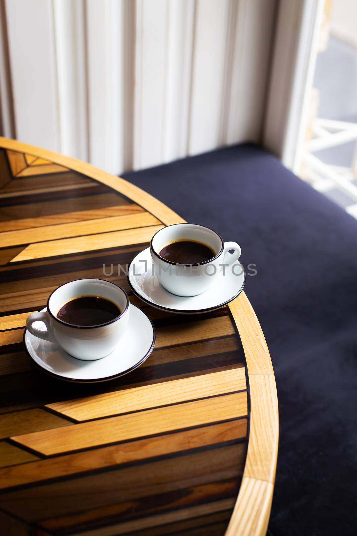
Report the depth value at the espresso cup at 80,334.
Answer: approx. 853 millimeters
Report the depth value at the white saucer at 97,367.
Answer: approx. 888 millimeters
Report the depth value at the spot at pixel 96,419.
Answer: approx. 857 millimeters
Report the depth value at the spot at pixel 17,458.
Answer: approx. 817 millimeters
Report the depth value at the spot at pixel 226,335.
Answer: approx. 964 millimeters
Report the depth value at the spot at pixel 35,303.
Answer: approx. 1004 millimeters
